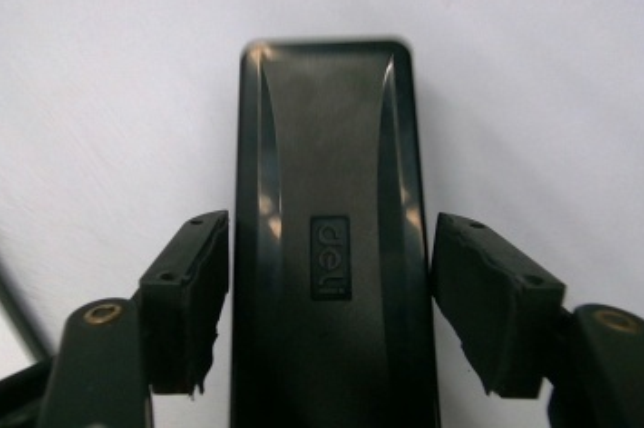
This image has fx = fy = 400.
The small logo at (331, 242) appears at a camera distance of 0.079 meters.
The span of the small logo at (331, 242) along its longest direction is 0.017 meters.
